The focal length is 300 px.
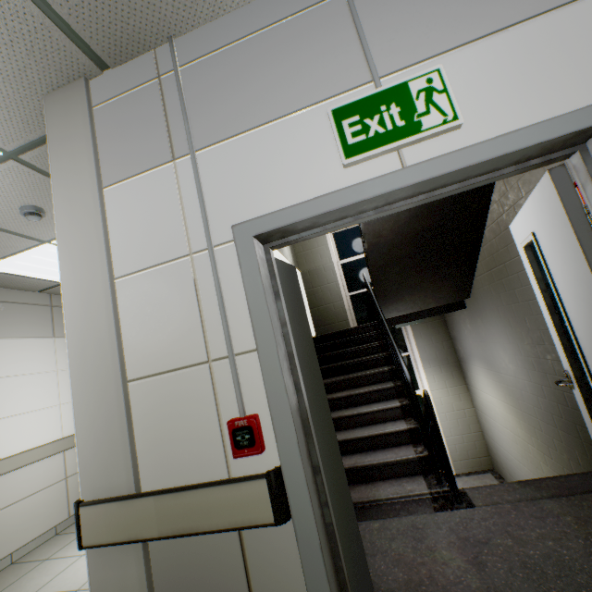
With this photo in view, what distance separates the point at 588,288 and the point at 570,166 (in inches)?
21.0

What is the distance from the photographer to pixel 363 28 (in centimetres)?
133

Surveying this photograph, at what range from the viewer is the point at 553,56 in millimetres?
1130

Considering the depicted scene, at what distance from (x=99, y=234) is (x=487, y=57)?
1.89 meters

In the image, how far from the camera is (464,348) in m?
5.96

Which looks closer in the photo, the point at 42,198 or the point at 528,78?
the point at 528,78

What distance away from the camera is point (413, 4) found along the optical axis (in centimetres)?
129

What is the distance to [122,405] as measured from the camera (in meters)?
1.33

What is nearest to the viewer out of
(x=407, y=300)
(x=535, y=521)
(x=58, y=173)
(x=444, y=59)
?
(x=444, y=59)

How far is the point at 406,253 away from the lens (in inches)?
160

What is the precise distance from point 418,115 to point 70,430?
565 cm

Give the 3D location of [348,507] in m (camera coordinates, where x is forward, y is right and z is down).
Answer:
(1.56, 0.28, 1.12)

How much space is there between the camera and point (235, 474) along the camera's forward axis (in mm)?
1203

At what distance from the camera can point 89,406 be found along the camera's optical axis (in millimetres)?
1366

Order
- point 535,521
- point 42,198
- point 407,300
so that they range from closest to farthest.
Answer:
1. point 535,521
2. point 42,198
3. point 407,300

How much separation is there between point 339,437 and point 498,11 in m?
3.50

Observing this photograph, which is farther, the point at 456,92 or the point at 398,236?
the point at 398,236

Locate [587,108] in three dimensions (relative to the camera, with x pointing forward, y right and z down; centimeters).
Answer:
(107, 105, -68)

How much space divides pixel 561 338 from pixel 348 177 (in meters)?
1.74

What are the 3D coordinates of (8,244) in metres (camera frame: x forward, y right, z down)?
(3.04, -2.95, -0.53)

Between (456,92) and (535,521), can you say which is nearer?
(456,92)

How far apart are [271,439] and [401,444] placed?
2523mm

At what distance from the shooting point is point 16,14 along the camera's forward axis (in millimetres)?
1319
